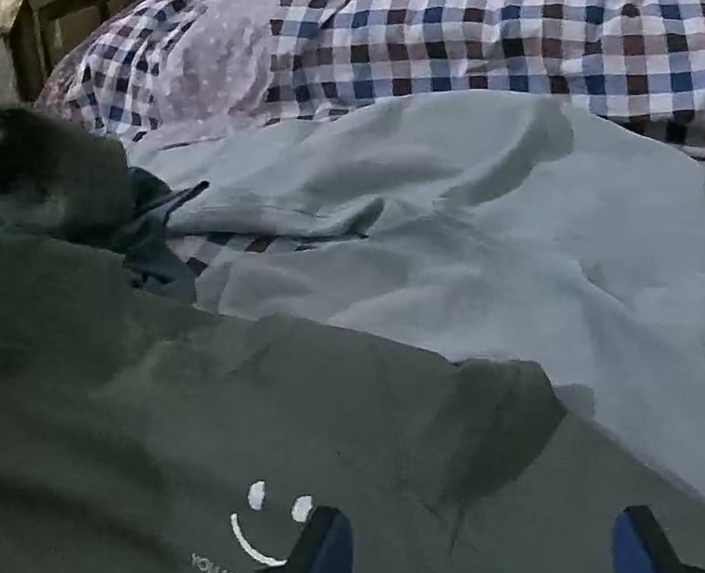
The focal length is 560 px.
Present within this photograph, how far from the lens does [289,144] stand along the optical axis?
0.64 m

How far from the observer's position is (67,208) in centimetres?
47.8

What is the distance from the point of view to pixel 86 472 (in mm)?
301

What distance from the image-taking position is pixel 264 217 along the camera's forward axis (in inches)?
19.93

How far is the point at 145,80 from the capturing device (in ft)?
2.67

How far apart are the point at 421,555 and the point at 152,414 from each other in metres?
0.19

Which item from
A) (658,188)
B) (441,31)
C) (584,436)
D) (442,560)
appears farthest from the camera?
(441,31)

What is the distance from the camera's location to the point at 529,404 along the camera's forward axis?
0.893 feet

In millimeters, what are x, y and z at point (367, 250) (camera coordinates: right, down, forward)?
(11, -28, 438)

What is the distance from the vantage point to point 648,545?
8.2cm

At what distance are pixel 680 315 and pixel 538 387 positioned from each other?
0.11 meters

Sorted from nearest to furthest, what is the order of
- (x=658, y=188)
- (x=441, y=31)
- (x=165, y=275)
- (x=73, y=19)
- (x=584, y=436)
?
(x=584, y=436), (x=658, y=188), (x=165, y=275), (x=441, y=31), (x=73, y=19)

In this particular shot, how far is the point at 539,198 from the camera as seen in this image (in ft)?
1.44

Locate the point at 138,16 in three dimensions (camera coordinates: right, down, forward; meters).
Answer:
(-0.399, -0.477, 0.851)

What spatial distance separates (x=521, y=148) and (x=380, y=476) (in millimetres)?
333

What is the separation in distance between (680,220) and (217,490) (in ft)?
1.23

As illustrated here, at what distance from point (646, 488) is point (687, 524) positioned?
2.9 cm

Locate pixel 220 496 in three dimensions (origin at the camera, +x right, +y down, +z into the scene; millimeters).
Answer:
(-74, 107, 277)

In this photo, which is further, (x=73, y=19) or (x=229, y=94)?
(x=73, y=19)

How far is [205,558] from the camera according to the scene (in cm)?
24.9

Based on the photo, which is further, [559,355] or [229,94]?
[229,94]

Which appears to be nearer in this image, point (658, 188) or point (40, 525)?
point (40, 525)

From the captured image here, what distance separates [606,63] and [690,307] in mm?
350
